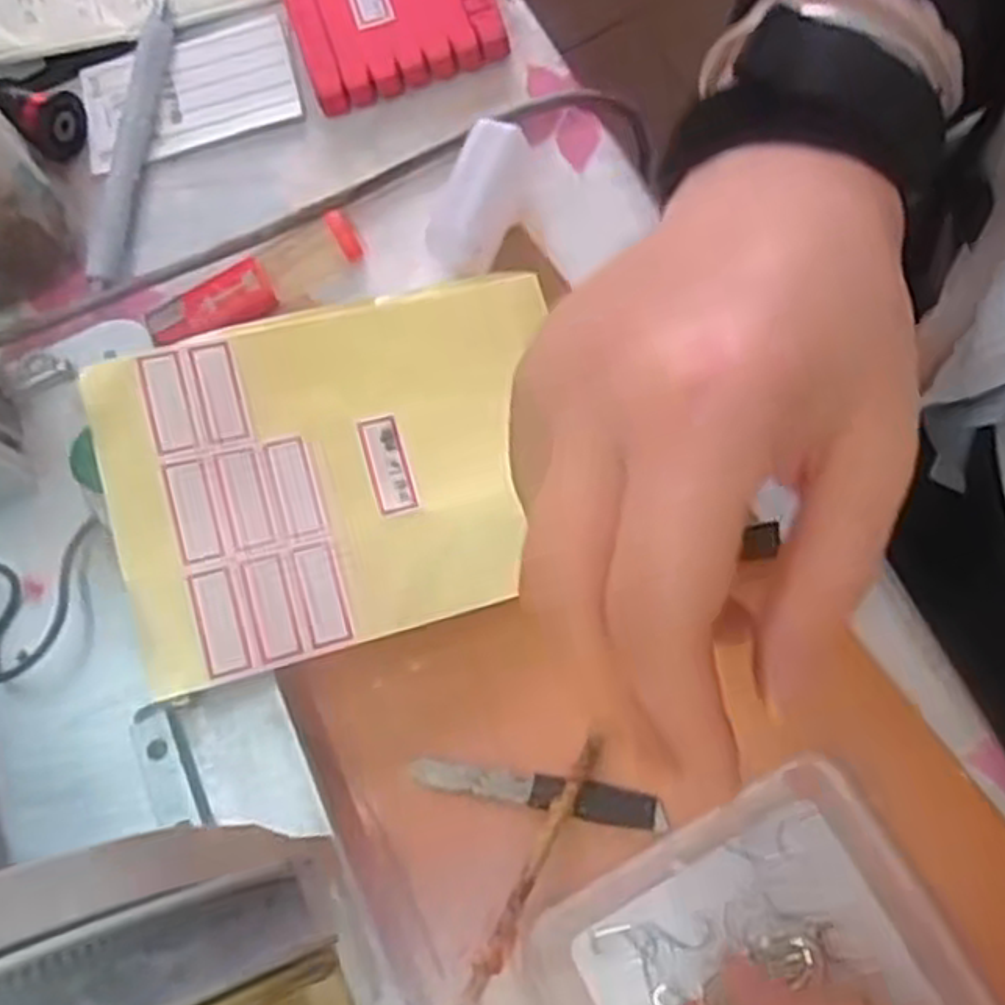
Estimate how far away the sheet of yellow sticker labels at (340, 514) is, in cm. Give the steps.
Opposite edges: (87, 424), (547, 304)
Physical size ≈ 15.1 cm
Size in the image = √((547 - 87)² + (424 - 304)²) = 475 px
Focal length ≈ 1030 px
Depth = focal length · physical size / size in the image = 1030 · 15.1 / 475 = 32.7 cm
